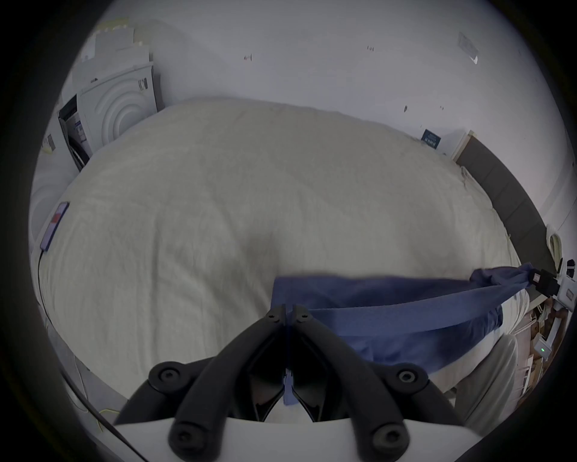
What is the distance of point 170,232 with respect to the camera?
0.219 metres

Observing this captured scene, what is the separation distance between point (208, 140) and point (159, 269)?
1.164ft

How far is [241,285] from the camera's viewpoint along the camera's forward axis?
0.199m

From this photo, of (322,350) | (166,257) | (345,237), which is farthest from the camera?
(345,237)

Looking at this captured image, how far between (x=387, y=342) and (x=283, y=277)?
0.157 meters

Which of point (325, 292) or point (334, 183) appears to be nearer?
point (325, 292)

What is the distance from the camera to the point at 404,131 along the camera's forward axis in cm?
84.6

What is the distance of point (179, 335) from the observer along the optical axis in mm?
148

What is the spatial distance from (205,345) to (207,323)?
2.7cm

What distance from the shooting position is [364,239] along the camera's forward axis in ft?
0.871

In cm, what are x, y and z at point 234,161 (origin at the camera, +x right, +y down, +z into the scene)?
(-11.7, -15.1, 33.4)

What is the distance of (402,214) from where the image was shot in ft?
1.051

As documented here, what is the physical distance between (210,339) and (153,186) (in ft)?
0.994

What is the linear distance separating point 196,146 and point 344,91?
0.888 meters

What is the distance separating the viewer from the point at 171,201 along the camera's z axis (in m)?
0.251

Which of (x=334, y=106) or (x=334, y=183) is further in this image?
(x=334, y=106)

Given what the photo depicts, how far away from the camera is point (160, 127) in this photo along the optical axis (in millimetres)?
430

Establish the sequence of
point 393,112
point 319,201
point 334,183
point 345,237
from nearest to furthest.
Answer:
point 345,237
point 319,201
point 334,183
point 393,112

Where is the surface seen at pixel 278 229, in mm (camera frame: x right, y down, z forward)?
(-16, -2, 254)

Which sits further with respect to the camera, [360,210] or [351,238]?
[360,210]

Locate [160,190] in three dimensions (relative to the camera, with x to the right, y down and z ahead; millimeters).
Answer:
(-249, -79, 262)

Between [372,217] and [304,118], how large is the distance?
0.536 m

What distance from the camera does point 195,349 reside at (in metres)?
0.144
